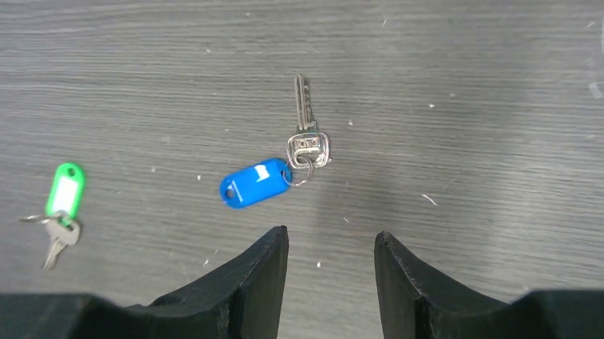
If the green-tagged key at (64, 192) is to end up where the blue-tagged key at (256, 181) is now, must it go left or right in the camera view?
Answer:
right
Which direction, left or right in the image, do you nudge the green-tagged key at (64, 192) to move it nearer the blue-tagged key at (256, 181)?
Answer:
right
